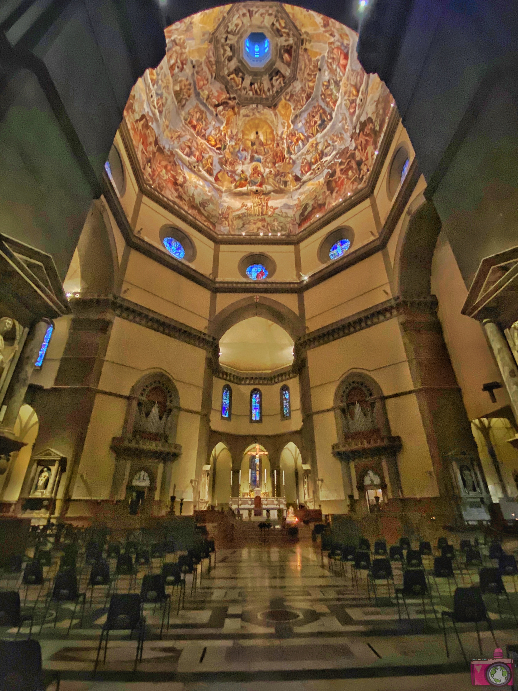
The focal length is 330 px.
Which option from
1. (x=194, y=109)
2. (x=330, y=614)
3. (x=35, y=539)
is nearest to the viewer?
(x=330, y=614)

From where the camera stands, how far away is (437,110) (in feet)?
25.0

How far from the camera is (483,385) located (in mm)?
11758

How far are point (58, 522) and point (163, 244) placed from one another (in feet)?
49.2

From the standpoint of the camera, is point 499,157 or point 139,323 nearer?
point 499,157

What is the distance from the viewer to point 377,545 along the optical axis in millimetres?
7086

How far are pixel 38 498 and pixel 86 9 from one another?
49.1 ft

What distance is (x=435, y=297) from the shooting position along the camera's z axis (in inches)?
613

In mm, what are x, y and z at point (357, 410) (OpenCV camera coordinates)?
(4894, 3237, 16094)

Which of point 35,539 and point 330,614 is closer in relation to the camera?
point 330,614

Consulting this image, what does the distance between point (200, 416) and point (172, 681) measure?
1551 centimetres

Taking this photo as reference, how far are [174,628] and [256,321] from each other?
2385cm

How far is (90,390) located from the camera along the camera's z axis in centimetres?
1430

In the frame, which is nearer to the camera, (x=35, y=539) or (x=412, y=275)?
(x=35, y=539)

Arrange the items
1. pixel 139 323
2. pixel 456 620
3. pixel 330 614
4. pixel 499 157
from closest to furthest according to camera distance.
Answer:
pixel 456 620, pixel 330 614, pixel 499 157, pixel 139 323

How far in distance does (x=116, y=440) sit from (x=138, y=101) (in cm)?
1787

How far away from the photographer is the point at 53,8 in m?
6.23

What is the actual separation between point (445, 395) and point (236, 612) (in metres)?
12.8

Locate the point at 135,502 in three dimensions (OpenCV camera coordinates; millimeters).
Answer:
(-5344, 6810, 14102)

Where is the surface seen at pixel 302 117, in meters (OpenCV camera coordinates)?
(3.13, -16.28, 23.20)

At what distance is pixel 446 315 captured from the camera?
1468 centimetres

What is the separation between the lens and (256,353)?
2994cm

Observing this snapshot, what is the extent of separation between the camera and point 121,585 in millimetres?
6281
